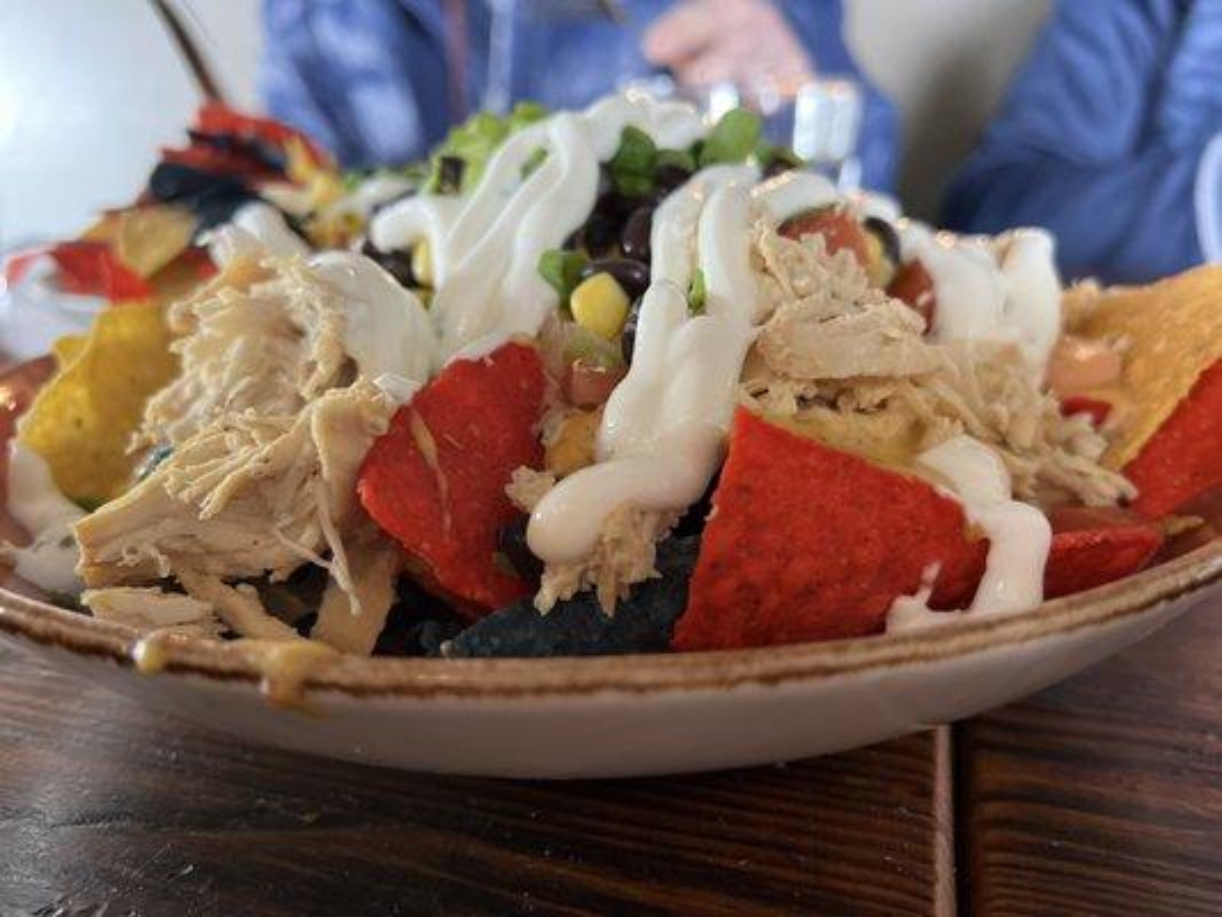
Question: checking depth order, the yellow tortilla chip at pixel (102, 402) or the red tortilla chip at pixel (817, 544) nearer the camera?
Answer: the red tortilla chip

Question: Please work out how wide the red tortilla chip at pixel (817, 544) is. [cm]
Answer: about 4.7 centimetres

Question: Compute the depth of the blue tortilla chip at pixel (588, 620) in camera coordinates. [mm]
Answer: about 308 millimetres

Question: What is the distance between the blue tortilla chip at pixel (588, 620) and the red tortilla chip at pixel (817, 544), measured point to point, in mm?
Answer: about 43 millimetres

